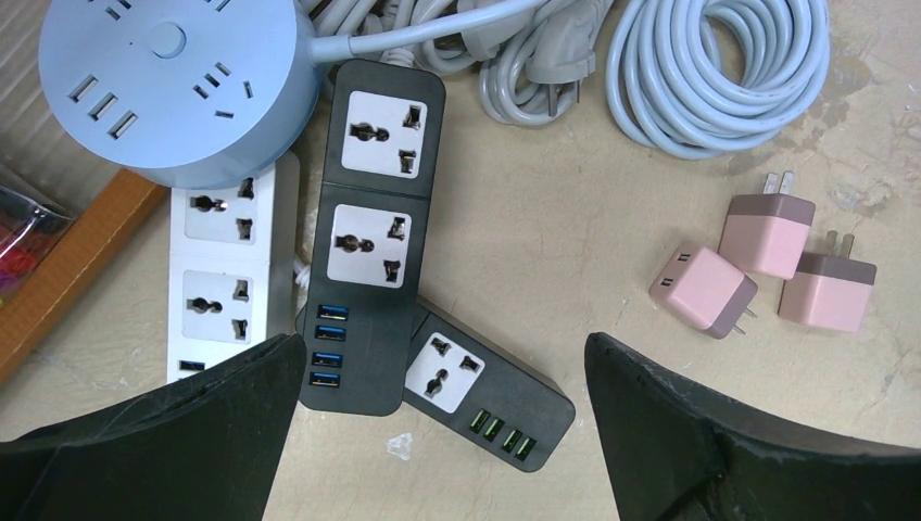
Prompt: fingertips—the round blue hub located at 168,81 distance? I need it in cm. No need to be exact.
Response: 15cm

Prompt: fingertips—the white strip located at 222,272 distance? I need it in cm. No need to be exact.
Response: 13cm

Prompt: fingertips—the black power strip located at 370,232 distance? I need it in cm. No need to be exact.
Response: 8cm

